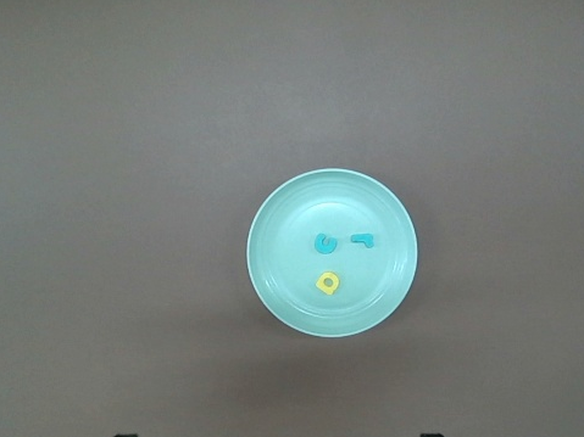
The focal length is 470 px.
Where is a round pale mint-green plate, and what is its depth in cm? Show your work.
Location: (333, 220)
Edges: (248, 253), (416, 253)
Apparent size = 416 − 248 = 168 px
Physical size ≈ 19.6 cm
Distance = focal length × physical size / apparent size = 470 × 19.6 / 168 = 54.8 cm
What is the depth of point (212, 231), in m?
0.570
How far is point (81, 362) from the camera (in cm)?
59.4
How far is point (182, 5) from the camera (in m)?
0.533
